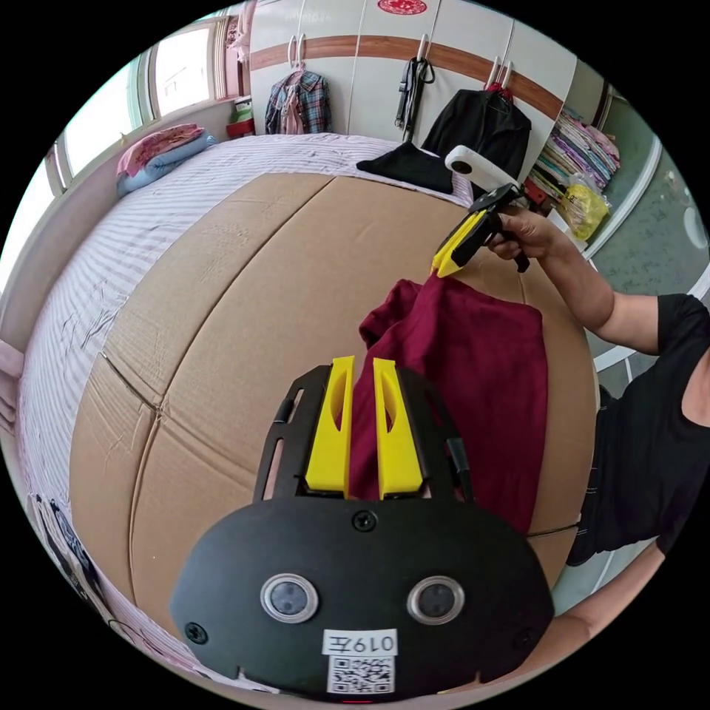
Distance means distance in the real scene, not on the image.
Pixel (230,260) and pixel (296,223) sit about 19.0 cm from each other.
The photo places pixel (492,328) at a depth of 34.4 cm.
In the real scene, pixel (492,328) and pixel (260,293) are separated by 44.9 cm, point to point.
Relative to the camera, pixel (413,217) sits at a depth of 48.4 cm.
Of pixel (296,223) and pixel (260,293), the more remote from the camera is pixel (296,223).
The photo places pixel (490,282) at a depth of 40.5 cm.
